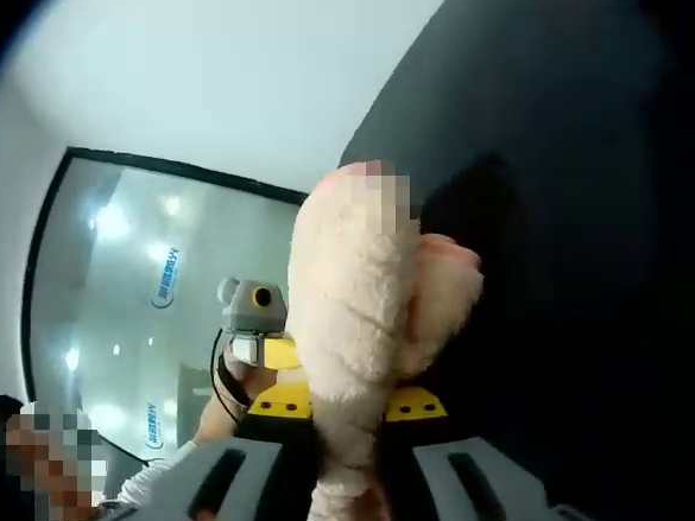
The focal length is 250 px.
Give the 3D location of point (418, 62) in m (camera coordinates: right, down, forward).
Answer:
(0.093, -0.265, 0.247)

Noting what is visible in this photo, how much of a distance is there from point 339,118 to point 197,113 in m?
0.43

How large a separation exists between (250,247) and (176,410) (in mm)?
761

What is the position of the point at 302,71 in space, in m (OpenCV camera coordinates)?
(-0.098, -0.400, 0.415)

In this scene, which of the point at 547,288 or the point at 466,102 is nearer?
the point at 547,288

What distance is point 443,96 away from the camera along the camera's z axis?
0.17 metres

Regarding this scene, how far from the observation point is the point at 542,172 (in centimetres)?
7.5

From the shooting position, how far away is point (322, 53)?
365mm

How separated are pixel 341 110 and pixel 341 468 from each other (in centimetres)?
62.9

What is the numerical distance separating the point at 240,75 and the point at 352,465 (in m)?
0.66

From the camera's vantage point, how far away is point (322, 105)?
511 mm

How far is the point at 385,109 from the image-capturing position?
351mm

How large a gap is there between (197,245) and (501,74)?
1014 mm

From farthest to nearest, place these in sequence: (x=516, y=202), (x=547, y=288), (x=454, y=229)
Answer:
(x=454, y=229), (x=516, y=202), (x=547, y=288)

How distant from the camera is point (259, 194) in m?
0.96

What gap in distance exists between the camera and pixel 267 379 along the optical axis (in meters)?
0.31

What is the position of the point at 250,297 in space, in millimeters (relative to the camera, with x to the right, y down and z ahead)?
(-112, 42, 272)

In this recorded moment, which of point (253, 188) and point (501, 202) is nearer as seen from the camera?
point (501, 202)

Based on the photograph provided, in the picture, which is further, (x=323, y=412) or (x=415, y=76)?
(x=415, y=76)

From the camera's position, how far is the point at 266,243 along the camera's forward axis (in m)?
0.95

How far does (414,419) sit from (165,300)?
101.4 centimetres

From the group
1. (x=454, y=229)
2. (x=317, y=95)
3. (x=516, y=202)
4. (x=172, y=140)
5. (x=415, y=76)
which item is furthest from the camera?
(x=172, y=140)

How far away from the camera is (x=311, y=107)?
0.52m
